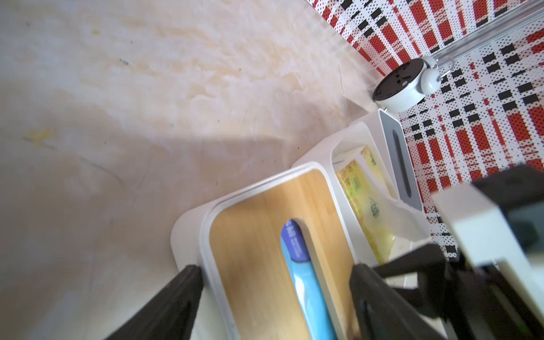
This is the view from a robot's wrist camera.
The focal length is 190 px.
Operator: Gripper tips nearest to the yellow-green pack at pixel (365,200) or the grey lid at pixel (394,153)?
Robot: The yellow-green pack
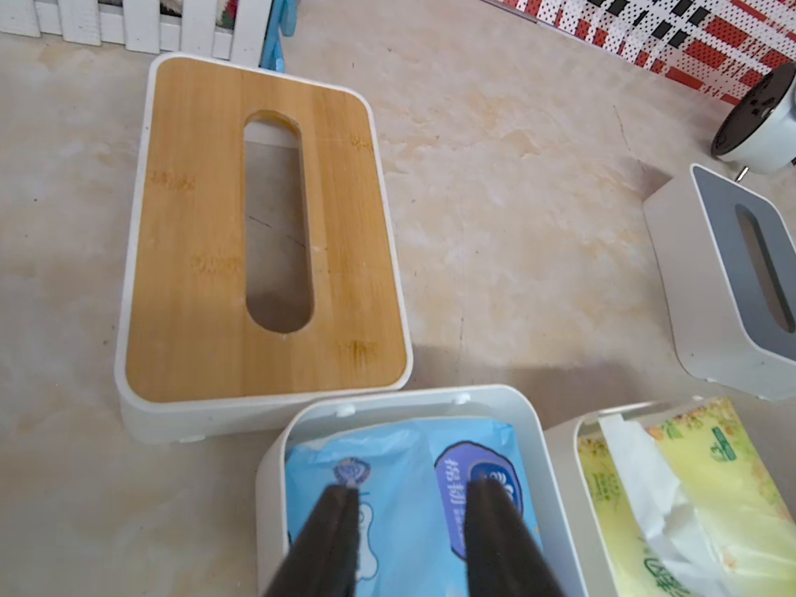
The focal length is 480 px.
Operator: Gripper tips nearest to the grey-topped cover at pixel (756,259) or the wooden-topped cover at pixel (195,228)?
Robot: The wooden-topped cover
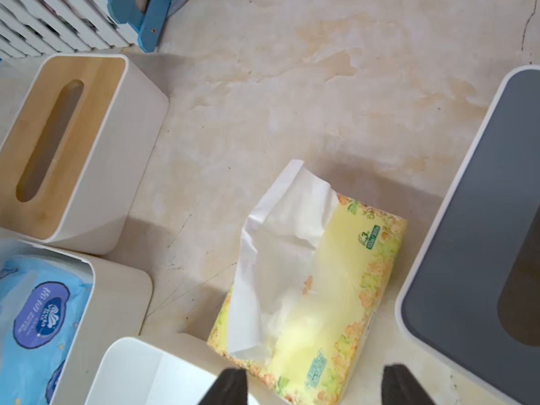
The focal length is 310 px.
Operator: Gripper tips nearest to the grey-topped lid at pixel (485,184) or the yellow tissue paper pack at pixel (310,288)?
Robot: The yellow tissue paper pack
